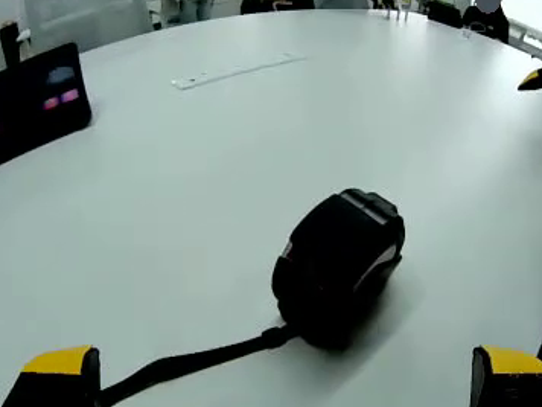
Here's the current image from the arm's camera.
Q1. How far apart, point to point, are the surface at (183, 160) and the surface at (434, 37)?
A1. 120.5 centimetres

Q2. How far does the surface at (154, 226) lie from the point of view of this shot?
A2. 28.1 centimetres

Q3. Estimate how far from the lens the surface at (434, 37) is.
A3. 105.8 centimetres

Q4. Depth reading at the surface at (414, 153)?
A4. 37.3 centimetres

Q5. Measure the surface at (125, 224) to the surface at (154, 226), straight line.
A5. 3.0 centimetres

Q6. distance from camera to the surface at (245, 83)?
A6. 54.1 centimetres

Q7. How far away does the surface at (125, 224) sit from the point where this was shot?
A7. 28.1 centimetres

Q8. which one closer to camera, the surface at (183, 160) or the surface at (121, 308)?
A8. the surface at (121, 308)

